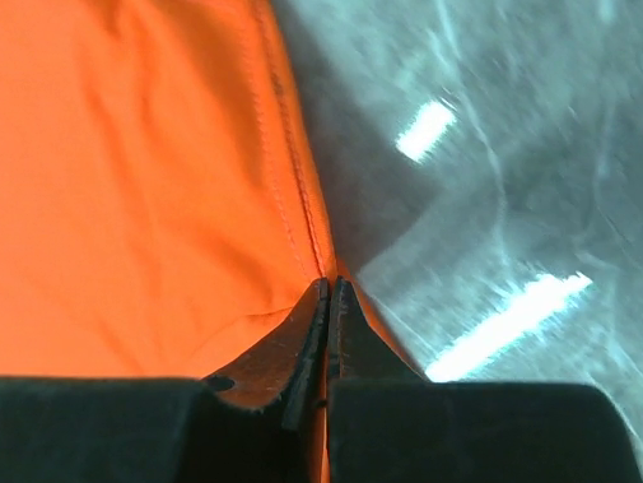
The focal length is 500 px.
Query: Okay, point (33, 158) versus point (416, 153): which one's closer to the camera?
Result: point (416, 153)
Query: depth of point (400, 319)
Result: 195 mm
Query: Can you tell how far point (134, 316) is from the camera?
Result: 258 mm
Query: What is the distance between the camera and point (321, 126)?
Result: 185 mm
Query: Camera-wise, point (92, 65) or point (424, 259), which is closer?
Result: point (424, 259)
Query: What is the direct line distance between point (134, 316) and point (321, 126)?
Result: 143 mm
